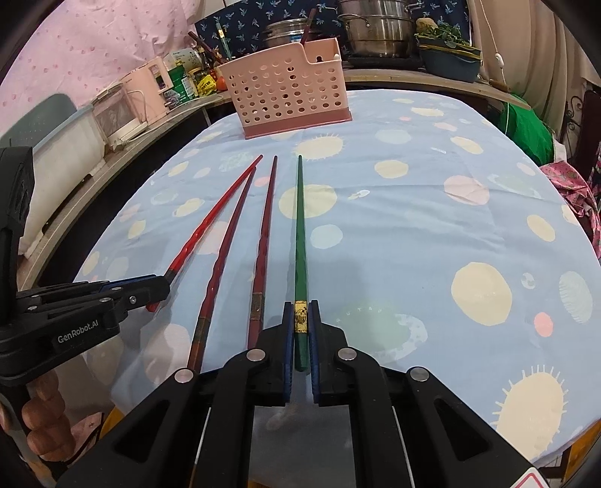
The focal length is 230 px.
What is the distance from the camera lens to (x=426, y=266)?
0.449 feet

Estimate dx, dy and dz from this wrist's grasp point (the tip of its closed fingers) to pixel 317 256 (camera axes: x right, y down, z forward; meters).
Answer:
(0.010, -0.033, 0.034)

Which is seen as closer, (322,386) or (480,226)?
(322,386)

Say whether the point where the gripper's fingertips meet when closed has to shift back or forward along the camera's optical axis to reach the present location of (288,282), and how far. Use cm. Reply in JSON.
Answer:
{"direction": "forward", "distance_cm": 2.5}

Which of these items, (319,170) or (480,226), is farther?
(319,170)

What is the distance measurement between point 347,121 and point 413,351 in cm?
32.9

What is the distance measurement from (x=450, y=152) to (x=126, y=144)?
70.7 cm

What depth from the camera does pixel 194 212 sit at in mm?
242

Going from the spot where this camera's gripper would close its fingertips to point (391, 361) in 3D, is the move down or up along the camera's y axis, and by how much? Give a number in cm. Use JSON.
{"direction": "down", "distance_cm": 2.1}

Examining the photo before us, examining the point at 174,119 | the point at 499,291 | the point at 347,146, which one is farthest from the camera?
the point at 174,119

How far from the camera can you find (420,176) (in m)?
0.196

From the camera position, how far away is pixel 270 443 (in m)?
0.088

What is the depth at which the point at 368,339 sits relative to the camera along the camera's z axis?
0.385 feet

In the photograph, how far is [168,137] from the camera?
1.928ft

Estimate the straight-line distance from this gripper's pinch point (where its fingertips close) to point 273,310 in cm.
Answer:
2.3

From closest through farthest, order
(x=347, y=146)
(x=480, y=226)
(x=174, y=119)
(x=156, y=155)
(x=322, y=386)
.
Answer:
(x=322, y=386) < (x=480, y=226) < (x=347, y=146) < (x=174, y=119) < (x=156, y=155)

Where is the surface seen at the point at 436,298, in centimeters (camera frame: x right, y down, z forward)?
(8.1, 2.8, 12.1)

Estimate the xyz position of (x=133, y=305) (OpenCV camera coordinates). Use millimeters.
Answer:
(-108, 34, 117)

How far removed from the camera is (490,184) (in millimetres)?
170

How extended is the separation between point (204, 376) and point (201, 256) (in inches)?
5.58

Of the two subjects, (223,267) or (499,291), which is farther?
(223,267)

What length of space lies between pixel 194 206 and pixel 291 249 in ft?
0.497

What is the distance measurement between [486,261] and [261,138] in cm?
34.7

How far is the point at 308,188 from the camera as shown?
0.219 m

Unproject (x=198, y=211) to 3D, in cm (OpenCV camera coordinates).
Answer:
(-11.6, -4.6, 24.1)

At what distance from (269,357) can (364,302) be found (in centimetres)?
7.6

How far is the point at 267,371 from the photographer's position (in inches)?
2.81
